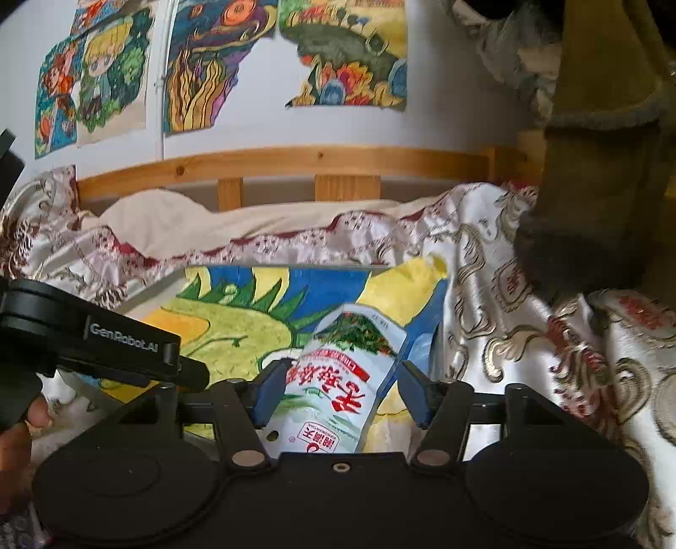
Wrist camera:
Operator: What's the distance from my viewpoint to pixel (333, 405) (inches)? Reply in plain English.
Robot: The distance between the lens and pixel (333, 405) is 7 inches.
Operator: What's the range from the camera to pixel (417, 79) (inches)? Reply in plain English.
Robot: The range from the camera to pixel (417, 79) is 20 inches.
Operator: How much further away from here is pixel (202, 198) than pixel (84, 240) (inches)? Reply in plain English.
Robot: From the viewpoint, pixel (202, 198) is farther than pixel (84, 240) by approximately 6 inches.
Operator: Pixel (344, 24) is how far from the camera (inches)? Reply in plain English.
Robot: The distance from the camera to pixel (344, 24) is 18 inches.
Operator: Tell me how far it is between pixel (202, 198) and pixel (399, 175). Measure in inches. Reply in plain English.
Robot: The Euclidean distance from pixel (202, 198) to pixel (399, 175) measures 15 inches.
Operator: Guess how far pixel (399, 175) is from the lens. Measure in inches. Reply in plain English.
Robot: The image puts pixel (399, 175) at a depth of 21 inches.
